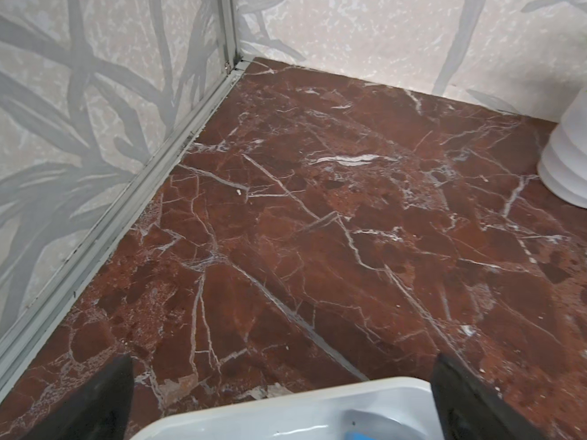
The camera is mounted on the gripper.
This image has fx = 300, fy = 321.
fingertip offset to the white plastic tub at x=287, y=432 = 0 inches right, 7 inches down and 3 inches forward
